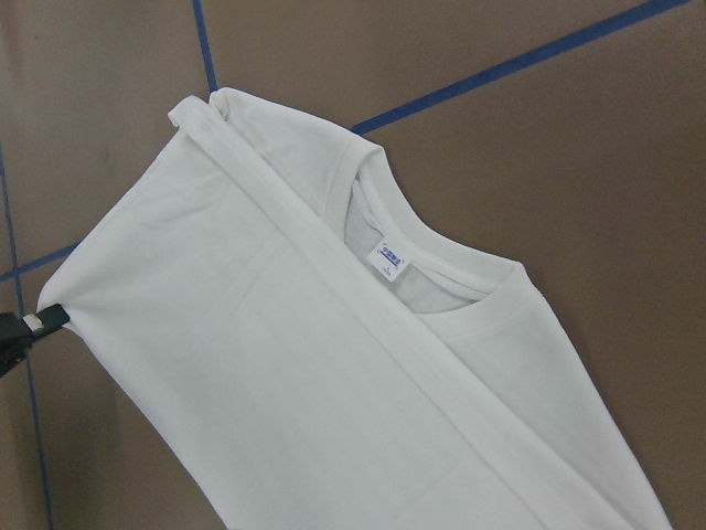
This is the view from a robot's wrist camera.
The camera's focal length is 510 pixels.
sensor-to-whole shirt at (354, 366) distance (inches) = 16
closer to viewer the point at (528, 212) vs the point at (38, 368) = point at (528, 212)
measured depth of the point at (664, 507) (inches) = 12
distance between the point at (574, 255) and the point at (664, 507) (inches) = 7
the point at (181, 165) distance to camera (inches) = 19
